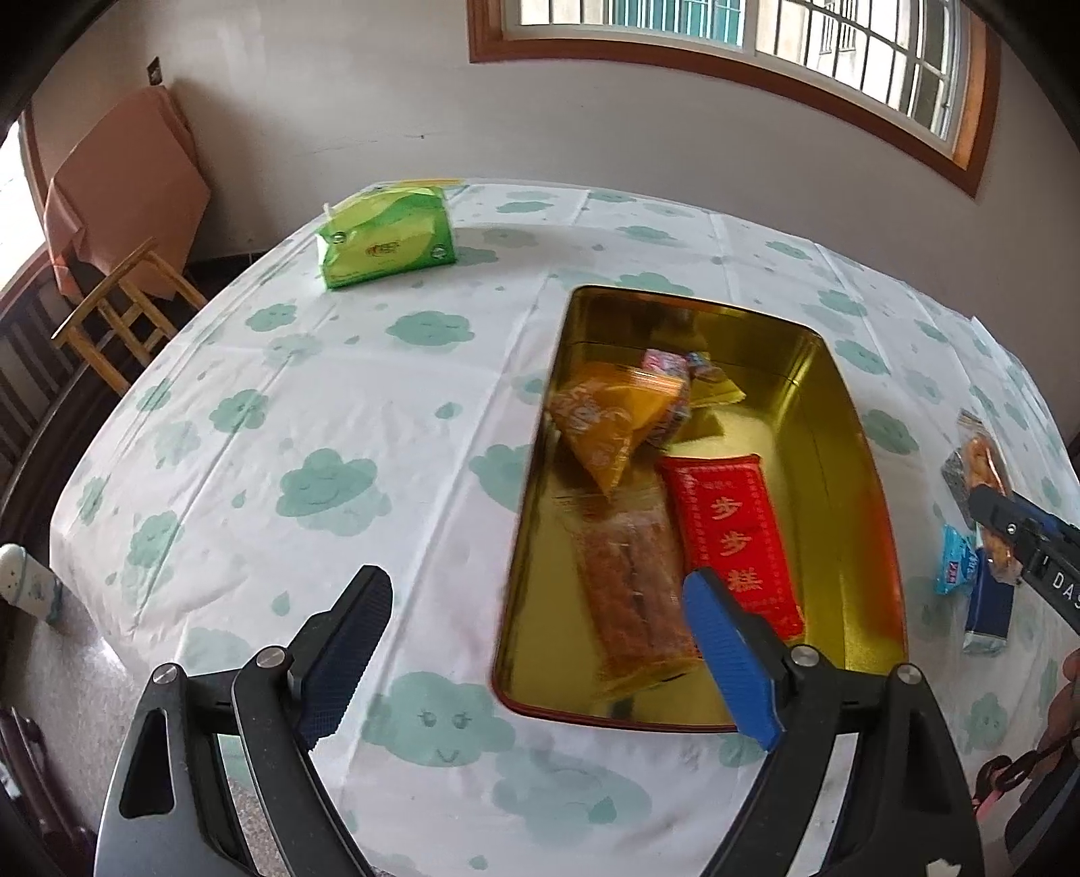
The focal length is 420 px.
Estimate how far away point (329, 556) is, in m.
0.197
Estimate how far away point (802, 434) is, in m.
0.239
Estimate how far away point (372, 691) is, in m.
0.158
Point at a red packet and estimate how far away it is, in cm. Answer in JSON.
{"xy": [721, 498], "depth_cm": 19.8}
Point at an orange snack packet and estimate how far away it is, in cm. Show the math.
Pixel: (609, 406)
Edge pixels: (566, 385), (643, 438)
Span in pixels = √((643 - 566)² + (438 - 385)²) = 93 px
Real span ≈ 4.9 cm
Depth = focal length · real span / span in pixels = 420 · 4.9 / 93 = 22.1 cm
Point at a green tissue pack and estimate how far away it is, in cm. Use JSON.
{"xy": [391, 229], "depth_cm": 32.5}
